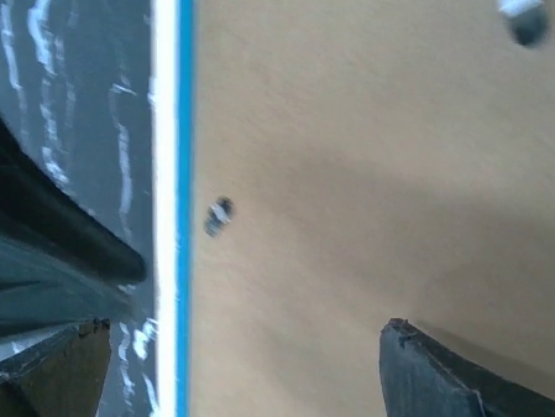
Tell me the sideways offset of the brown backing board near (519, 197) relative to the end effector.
69 millimetres to the right
